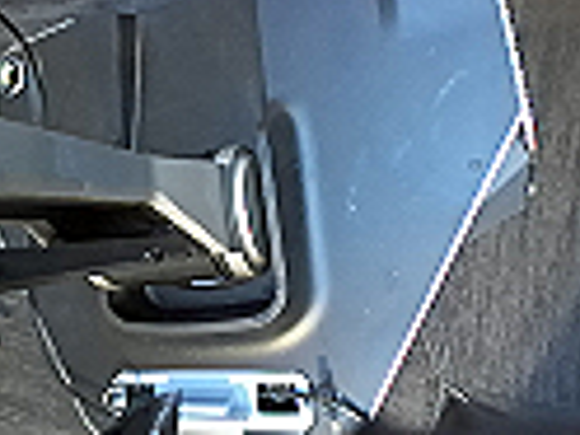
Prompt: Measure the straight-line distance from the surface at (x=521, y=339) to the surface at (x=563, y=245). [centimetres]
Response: approx 14.5 cm

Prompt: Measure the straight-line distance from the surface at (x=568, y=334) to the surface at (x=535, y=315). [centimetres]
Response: approx 4.6 cm

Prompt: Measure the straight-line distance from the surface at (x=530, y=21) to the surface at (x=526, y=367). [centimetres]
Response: approx 52.6 cm

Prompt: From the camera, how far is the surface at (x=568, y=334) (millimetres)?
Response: Roughly 619 mm from the viewpoint.

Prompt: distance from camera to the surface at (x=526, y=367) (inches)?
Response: That's 24.6 in.

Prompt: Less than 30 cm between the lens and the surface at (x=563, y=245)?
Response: No.

